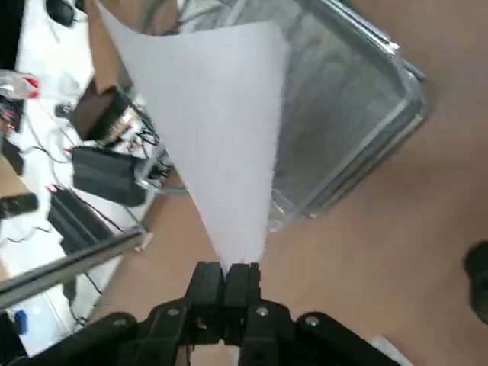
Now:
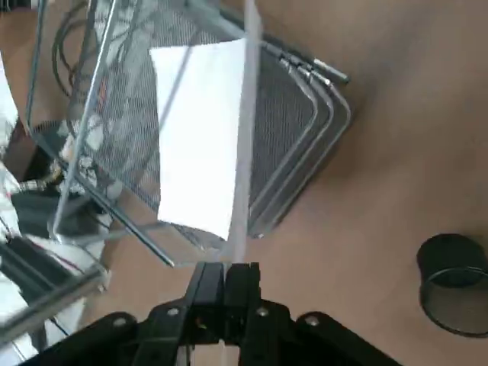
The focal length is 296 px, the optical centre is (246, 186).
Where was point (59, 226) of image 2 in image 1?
[146, 175]
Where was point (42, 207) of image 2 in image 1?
[98, 163]
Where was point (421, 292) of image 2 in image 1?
[471, 289]
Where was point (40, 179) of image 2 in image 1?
[100, 139]
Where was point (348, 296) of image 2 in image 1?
[384, 289]
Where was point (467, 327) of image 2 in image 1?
out of view
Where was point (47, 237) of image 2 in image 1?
[98, 193]
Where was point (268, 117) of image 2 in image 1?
[355, 101]
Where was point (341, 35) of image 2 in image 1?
[426, 34]
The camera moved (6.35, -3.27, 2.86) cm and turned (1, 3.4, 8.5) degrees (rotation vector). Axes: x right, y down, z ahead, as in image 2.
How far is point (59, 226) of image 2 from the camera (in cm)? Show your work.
Same point in image 1: (146, 175)
Lens distortion: small
With the camera's turn undone = (146, 175) rotated by (-1, -3.4, -8.5) degrees = (126, 197)
Parallax in x = 126 - 59 = 67 px
Pixels from centre = 126 - 246 = -120 px
Depth = (focal length × move right - pixels from centre × move ahead) / parallax = (296 × 6.35 - (-120) × 2.86) / 67 = (1879.6 - (-343.2)) / 67 = 2222.8 / 67 = 33.2 cm
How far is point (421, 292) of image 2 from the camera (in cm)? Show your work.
Same point in image 1: (471, 289)
Lens distortion: small
With the camera's turn undone = (471, 289) rotated by (-1, -3.4, -8.5) degrees = (458, 258)
Parallax in x = 458 - 421 = 37 px
Pixels from centre = 458 - 246 = 212 px
Depth = (focal length × move right - pixels from centre × move ahead) / parallax = (296 × 6.35 - 212 × 2.86) / 37 = (1879.6 - 606.32) / 37 = 1273.28 / 37 = 34.4 cm
